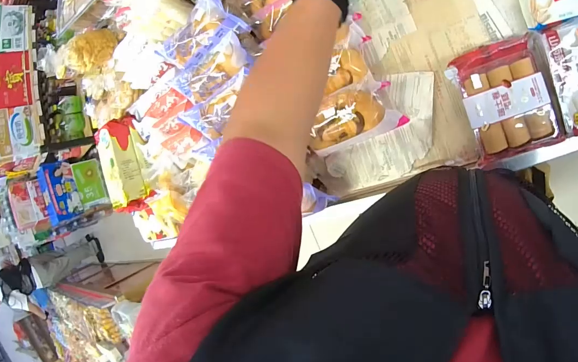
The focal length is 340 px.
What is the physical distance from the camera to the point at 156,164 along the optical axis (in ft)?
2.519

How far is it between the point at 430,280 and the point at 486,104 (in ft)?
1.046

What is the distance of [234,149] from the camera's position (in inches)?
11.34

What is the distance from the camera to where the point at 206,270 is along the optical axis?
0.688ft

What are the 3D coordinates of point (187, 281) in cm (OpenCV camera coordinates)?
(-6.6, 6.4, 20.1)

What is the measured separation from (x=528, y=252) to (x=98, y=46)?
0.935 metres

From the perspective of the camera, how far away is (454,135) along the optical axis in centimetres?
51.7

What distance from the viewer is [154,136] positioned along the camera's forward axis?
2.452 ft

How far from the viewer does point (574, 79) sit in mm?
322

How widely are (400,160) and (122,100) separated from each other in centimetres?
67.5

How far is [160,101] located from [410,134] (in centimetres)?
52.5

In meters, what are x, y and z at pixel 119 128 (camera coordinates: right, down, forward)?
(-0.442, -0.116, 0.773)

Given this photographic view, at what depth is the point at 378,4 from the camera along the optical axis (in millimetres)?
522

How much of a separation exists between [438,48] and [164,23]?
0.514m

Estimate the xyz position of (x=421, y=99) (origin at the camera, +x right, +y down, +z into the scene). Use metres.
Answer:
(0.223, -0.137, 0.526)

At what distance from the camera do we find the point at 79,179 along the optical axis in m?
1.730

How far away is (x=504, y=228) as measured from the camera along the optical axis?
0.787 feet

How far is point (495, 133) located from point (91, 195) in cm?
206.7
